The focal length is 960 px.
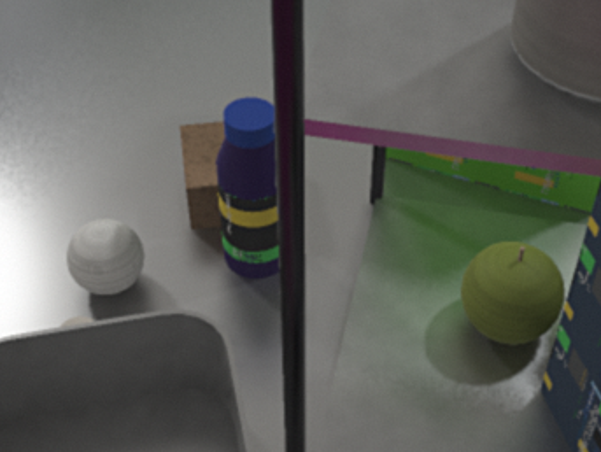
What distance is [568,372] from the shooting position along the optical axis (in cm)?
49.9

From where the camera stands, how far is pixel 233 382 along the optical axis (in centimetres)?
47.3

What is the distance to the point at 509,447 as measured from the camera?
1.697 feet

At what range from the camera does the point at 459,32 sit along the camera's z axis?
0.32 m

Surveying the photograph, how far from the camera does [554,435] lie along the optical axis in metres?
0.52

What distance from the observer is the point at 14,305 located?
600mm

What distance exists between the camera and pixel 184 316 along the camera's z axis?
1.656ft

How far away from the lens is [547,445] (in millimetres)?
518

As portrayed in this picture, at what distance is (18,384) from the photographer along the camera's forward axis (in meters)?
0.52
